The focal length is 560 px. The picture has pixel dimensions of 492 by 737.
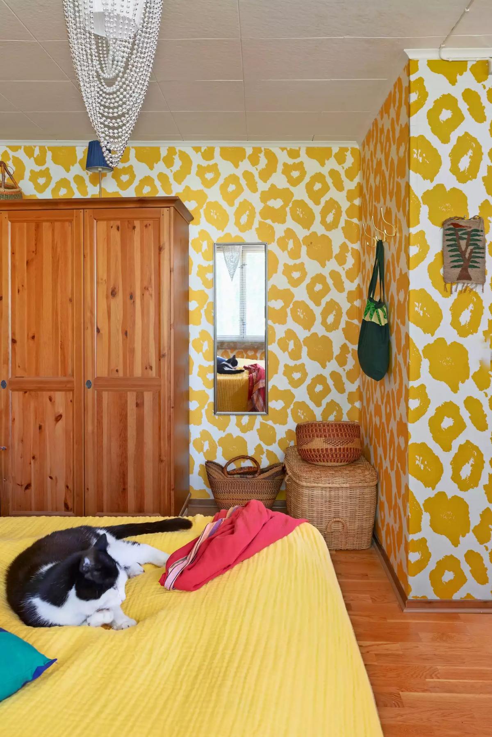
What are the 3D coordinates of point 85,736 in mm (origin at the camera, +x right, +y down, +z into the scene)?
(-299, 686, 1043)

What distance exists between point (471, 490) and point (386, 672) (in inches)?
37.3

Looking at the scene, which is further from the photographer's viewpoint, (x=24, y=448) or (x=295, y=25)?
(x=24, y=448)

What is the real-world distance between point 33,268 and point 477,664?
10.4 ft

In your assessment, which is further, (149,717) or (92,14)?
(92,14)

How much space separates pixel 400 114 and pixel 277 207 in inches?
52.5

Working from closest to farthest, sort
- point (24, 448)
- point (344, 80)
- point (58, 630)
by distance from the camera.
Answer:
point (58, 630) → point (344, 80) → point (24, 448)

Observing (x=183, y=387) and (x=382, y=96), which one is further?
(x=183, y=387)

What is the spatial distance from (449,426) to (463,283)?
2.26 feet

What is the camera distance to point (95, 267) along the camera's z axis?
349 centimetres

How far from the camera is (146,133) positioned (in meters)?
3.76

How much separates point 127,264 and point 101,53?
1.35 m

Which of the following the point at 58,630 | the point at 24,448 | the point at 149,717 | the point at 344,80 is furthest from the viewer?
the point at 24,448

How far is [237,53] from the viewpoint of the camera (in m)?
2.64

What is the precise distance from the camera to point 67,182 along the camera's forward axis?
404cm

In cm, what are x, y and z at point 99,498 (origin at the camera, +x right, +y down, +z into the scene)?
(-92, 81, 349)

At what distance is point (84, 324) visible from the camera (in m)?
3.48

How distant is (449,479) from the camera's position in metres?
2.71

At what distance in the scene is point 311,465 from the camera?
11.9ft

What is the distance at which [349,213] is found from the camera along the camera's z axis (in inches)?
159

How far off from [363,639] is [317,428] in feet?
4.62

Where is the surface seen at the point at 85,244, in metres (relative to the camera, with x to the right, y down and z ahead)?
(-1.00, -0.77, 3.48)

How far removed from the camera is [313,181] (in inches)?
158
